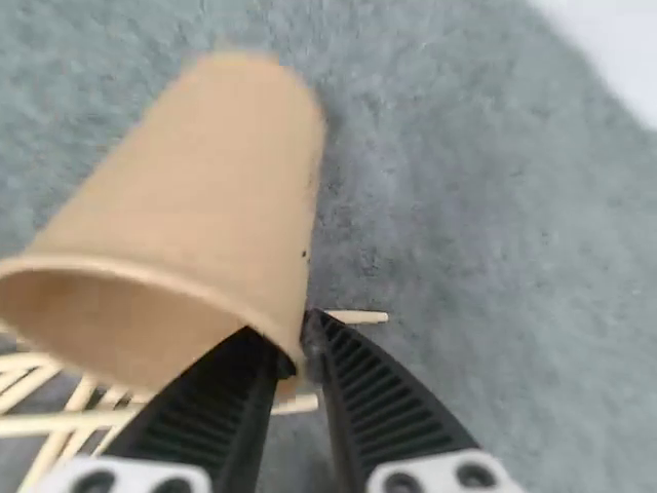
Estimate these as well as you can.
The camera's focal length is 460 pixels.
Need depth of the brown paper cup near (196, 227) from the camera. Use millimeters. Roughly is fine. It's about 104 mm away.
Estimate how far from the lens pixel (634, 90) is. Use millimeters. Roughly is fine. Pixel (634, 90) sits about 249 mm away.
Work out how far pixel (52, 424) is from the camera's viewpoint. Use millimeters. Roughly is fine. Roughly 159 mm from the viewpoint.
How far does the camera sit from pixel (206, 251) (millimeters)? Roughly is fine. Close to 100 mm.
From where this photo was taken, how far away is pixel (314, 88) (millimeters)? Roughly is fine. The camera is 201 mm from pixel (314, 88).
